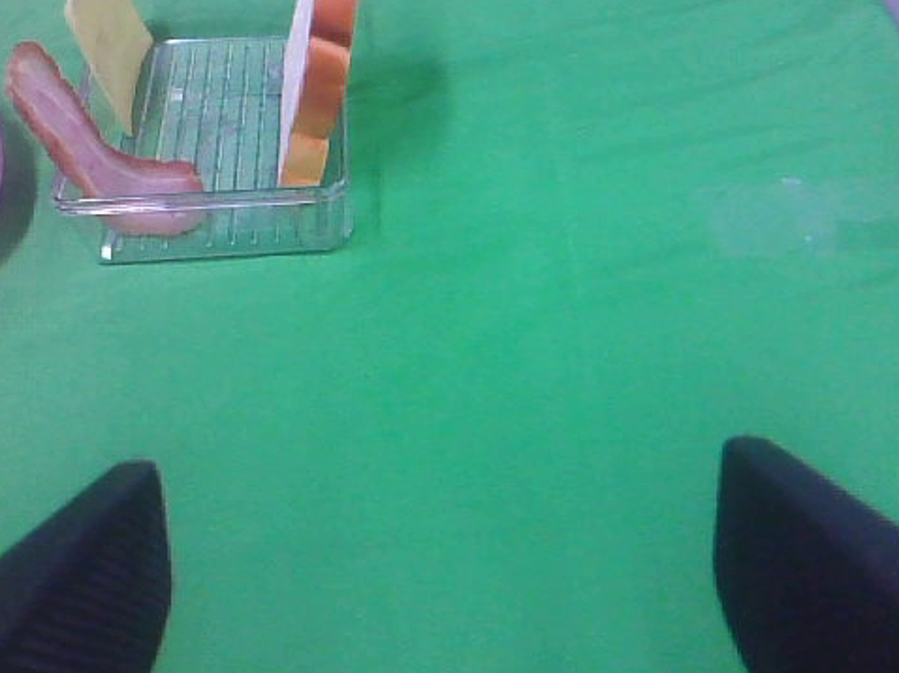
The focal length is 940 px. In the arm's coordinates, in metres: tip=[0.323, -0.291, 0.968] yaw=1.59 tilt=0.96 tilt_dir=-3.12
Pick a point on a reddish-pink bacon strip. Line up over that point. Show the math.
Reddish-pink bacon strip: at (47, 106)
Going straight down, the gripper lands: below the picture
Gap right in the picture: about -0.163 m
Gap up in the picture: about 0.257 m
Picture right, in the arm's axes = (cos(yaw), sin(yaw)) = (cos(1.59), sin(1.59)) = (-0.019, 1.000)
Picture up, in the arm's axes = (-sin(yaw), cos(yaw)) = (-1.000, -0.019)
Move = gap right * picture right + gap up * picture up = -0.163 * (-0.019, 1.000) + 0.257 * (-1.000, -0.019) = (-0.254, -0.168) m
Target = tip + move = (0.323, -0.291) + (-0.254, -0.168) = (0.069, -0.459) m
Length of the move = sqrt((-0.254)^2 + (-0.168)^2) = 0.305 m
Lined up to begin with (within 0.02 m)? 0.305 >= 0.02, so no
